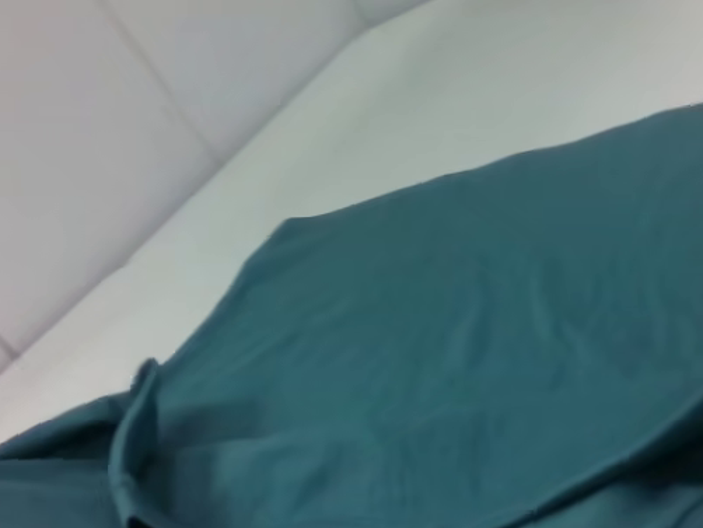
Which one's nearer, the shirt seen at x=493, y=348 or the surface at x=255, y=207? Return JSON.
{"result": "shirt seen at x=493, y=348"}
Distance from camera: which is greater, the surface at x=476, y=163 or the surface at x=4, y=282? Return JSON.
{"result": "surface at x=4, y=282"}
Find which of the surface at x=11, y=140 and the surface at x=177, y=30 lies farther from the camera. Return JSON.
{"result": "surface at x=177, y=30"}
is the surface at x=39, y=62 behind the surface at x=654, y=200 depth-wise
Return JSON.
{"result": true}
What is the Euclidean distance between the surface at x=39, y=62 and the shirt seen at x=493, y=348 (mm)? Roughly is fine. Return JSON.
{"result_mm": 788}
